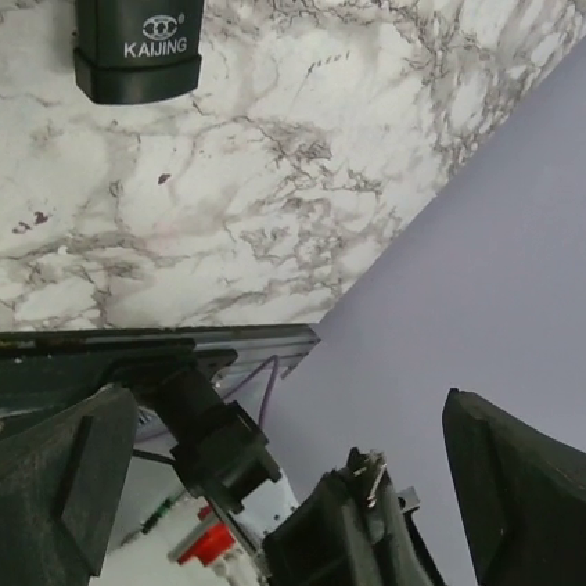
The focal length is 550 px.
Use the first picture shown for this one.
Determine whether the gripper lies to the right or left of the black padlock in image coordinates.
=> right
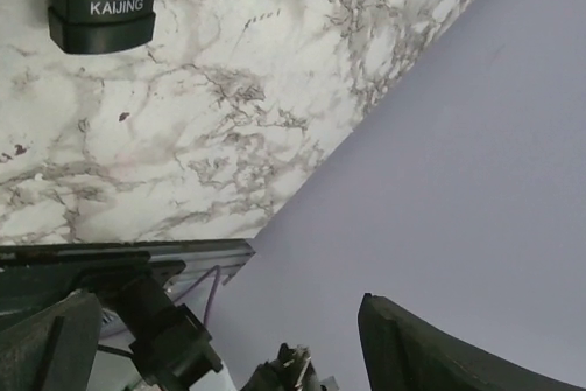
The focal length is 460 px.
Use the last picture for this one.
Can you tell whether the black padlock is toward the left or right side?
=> left
